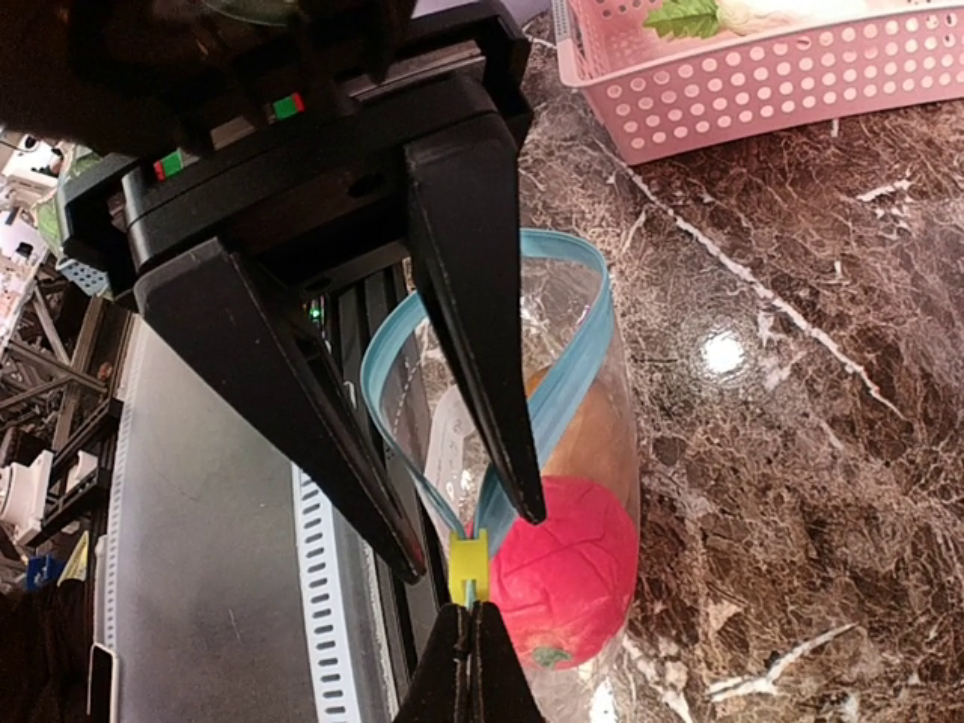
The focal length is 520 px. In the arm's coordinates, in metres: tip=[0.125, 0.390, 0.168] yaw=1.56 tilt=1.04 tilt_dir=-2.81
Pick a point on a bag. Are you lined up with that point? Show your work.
Bag: at (564, 571)
Going straight down, the gripper lands at: (574, 620)
Gap right in the image: about -0.001 m
Gap up in the image: about 0.015 m
Image right, in the arm's axes = (cos(yaw), sin(yaw)) = (cos(1.56), sin(1.56)) = (0.011, 1.000)
Image up, in the arm's axes = (-sin(yaw), cos(yaw)) = (-1.000, 0.011)
Move = gap right * image right + gap up * image up = -0.001 * (0.011, 1.000) + 0.015 * (-1.000, 0.011) = (-0.015, -0.001) m
New position = tip + move = (0.125, 0.390) + (-0.015, -0.001) = (0.110, 0.389) m
Length of the move = sqrt((-0.015)^2 + (-0.001)^2) = 0.015 m
Lined up (within 0.02 m)? 0.015 < 0.02, so yes
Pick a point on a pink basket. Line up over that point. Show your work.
Pink basket: at (668, 97)
Going straight down, the gripper lands at: (574, 620)
Gap right in the image: about 0.080 m
Gap up in the image: about 0.265 m
Image right, in the arm's axes = (cos(yaw), sin(yaw)) = (cos(1.56), sin(1.56)) = (0.011, 1.000)
Image up, in the arm's axes = (-sin(yaw), cos(yaw)) = (-1.000, 0.011)
Move = gap right * image right + gap up * image up = 0.080 * (0.011, 1.000) + 0.265 * (-1.000, 0.011) = (-0.264, 0.083) m
New position = tip + move = (0.125, 0.390) + (-0.264, 0.083) = (-0.139, 0.473) m
Length of the move = sqrt((-0.264)^2 + 0.083^2) = 0.277 m
Lined up before moving (within 0.02 m)? 0.277 >= 0.02, so no
